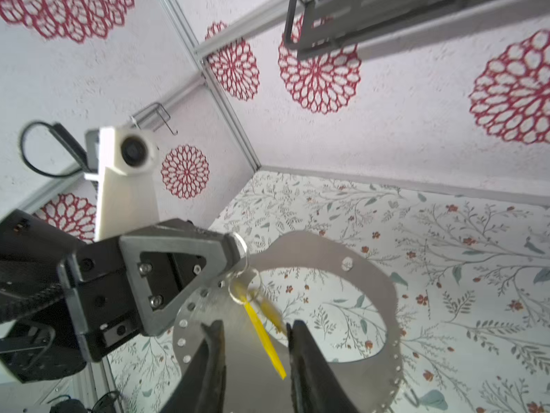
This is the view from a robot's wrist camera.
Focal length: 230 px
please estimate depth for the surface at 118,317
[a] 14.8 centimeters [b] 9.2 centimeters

[a]

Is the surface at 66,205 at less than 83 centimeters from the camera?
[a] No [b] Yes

[b]

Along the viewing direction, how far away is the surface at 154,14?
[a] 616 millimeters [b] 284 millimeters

[a]

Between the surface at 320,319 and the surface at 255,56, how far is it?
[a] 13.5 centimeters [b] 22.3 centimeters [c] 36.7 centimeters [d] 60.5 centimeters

[d]

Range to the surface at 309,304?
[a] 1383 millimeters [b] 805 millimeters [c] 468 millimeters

[c]

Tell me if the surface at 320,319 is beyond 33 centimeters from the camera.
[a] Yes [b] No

[a]

